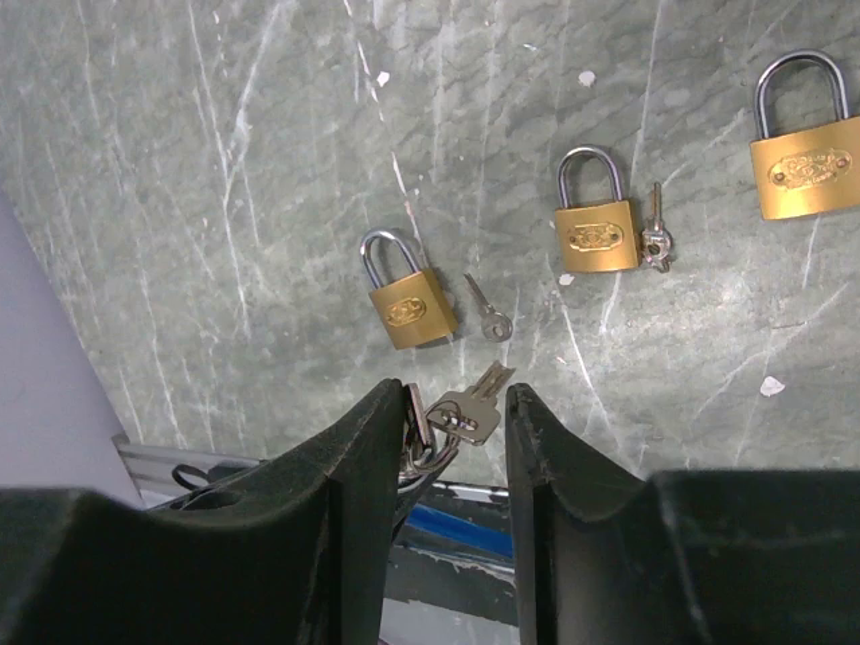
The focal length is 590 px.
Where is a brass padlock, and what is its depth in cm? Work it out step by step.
Location: (810, 168)
Opposite edges: (794, 52), (817, 213)
Span in the image = √((817 - 794)² + (213 - 52)²) = 163 px
Actual span ≈ 5.8 cm
Distance = focal length × actual span / span in the image = 590 × 5.8 / 163 = 21.0 cm
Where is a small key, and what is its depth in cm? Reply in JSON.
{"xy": [495, 321], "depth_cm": 32.9}
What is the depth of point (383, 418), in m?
0.119
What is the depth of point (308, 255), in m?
0.388
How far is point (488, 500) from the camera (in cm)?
38.9
